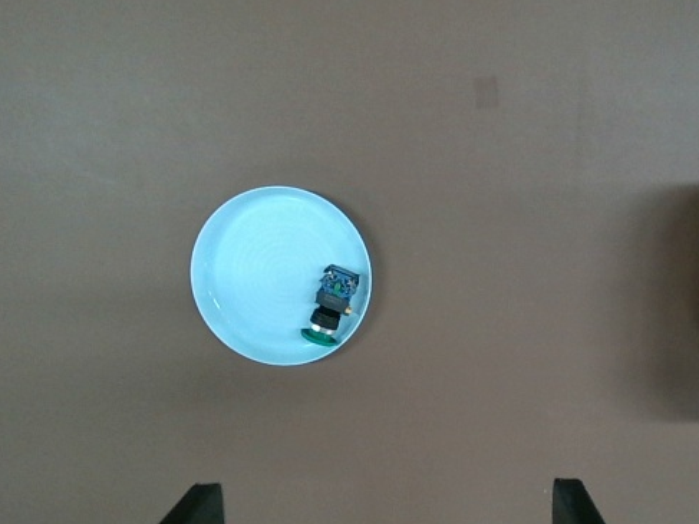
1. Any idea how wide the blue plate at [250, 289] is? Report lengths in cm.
Around 18.6 cm, I'd say.
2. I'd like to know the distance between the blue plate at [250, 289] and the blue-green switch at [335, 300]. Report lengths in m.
Around 0.098 m.
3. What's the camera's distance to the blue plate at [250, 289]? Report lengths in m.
About 0.583 m.
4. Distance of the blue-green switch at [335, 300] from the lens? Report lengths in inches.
21.9 in, roughly.
